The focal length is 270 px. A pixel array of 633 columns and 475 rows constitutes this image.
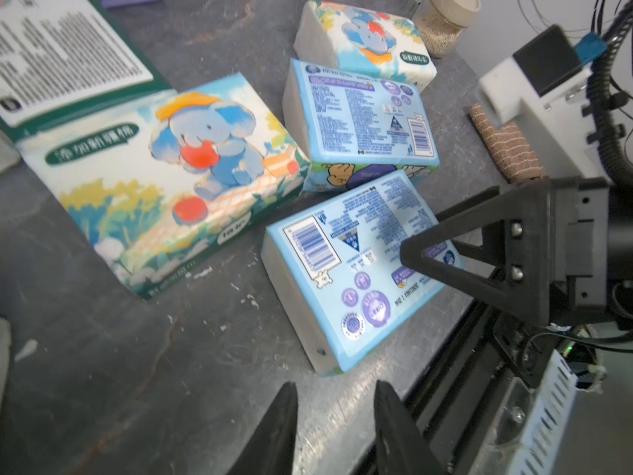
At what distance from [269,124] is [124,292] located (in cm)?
14.8

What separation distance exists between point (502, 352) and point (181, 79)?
402 mm

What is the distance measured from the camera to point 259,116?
20.0 centimetres

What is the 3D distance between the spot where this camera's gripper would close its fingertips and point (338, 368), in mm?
72

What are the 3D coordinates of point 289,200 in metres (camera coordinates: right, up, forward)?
(-0.023, 0.030, 0.236)

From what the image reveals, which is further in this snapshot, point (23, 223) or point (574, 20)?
point (574, 20)

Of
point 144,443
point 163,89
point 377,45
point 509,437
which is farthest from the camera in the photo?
point 377,45

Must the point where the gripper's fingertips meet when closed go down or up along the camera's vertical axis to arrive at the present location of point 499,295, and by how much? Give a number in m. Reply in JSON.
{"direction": "up", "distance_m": 0.023}

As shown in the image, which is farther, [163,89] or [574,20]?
[574,20]

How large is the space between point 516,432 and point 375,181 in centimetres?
25.4

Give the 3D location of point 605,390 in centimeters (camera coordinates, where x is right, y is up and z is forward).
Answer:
(34.1, -16.9, 28.3)

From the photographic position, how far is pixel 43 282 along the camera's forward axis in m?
0.179

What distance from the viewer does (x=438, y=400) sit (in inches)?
8.81

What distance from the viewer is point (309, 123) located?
8.49 inches

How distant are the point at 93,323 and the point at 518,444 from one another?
35.4 centimetres

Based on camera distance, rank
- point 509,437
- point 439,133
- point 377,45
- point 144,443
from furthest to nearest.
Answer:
point 439,133 > point 377,45 > point 509,437 > point 144,443

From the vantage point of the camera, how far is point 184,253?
6.71 inches

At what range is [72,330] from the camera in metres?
0.175

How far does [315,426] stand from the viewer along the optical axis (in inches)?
7.54

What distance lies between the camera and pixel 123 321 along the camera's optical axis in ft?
0.602

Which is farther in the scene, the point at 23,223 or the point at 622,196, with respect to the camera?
the point at 23,223

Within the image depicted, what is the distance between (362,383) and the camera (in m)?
0.212

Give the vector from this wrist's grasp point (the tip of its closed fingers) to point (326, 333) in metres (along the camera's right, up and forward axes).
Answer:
(-0.001, -0.002, 0.065)

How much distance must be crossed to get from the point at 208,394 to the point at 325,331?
0.091 metres

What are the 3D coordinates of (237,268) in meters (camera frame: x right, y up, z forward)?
(-0.062, -0.024, 0.216)

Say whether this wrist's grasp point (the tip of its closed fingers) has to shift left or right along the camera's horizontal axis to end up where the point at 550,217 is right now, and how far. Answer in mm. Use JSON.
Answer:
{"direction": "right", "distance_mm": 100}

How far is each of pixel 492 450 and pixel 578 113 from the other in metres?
0.254
